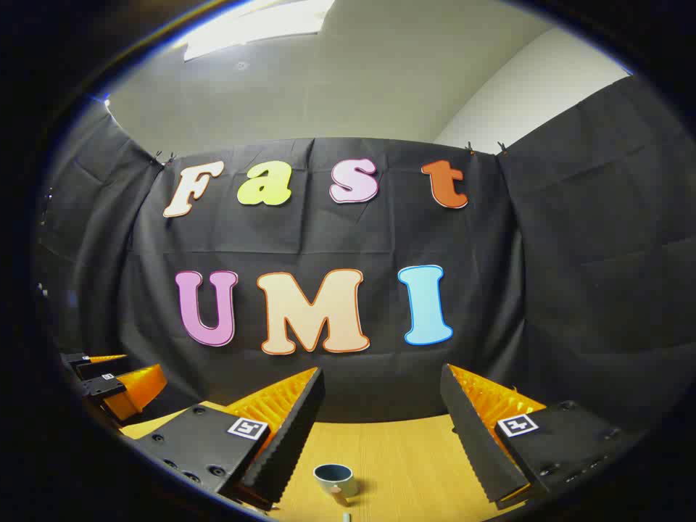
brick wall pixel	not in frame
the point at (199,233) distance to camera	77 centimeters
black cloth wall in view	yep
